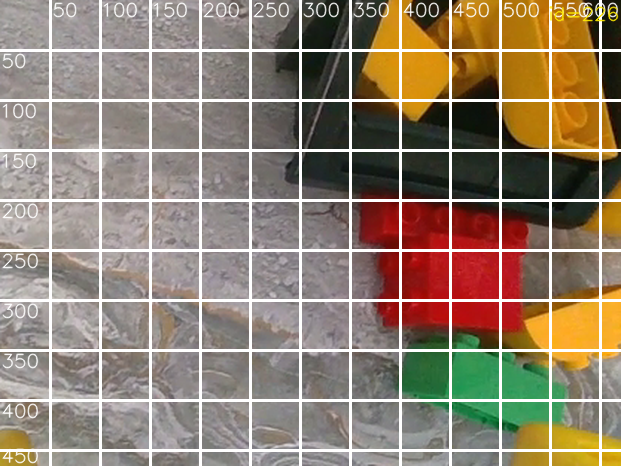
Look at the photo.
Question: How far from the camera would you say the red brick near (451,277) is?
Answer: 205 millimeters.

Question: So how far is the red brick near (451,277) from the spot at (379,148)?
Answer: 52 millimeters.

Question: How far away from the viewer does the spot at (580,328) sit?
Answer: 222 millimeters.

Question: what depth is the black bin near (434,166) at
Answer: 203 millimeters.

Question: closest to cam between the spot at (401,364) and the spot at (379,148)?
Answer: The spot at (379,148).

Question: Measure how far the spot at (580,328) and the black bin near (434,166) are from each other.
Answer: 83 millimeters.

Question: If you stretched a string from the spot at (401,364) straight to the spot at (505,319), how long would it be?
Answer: 42 millimeters.

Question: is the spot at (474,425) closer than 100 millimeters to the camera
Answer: No.

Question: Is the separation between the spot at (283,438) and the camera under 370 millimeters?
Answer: Yes.

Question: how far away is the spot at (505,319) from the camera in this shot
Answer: 210 millimeters.

